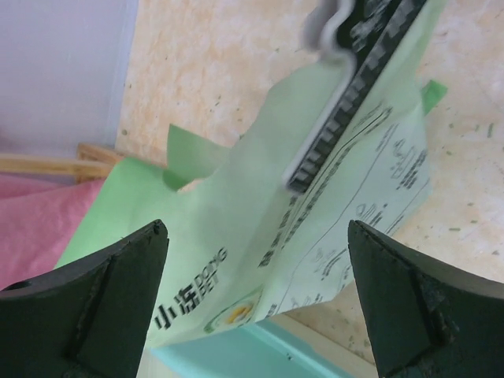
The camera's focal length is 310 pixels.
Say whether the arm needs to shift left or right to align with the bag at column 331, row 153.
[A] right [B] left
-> A
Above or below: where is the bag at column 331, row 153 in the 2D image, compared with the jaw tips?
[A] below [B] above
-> B
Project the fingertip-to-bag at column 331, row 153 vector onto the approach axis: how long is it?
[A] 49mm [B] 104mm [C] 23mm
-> C
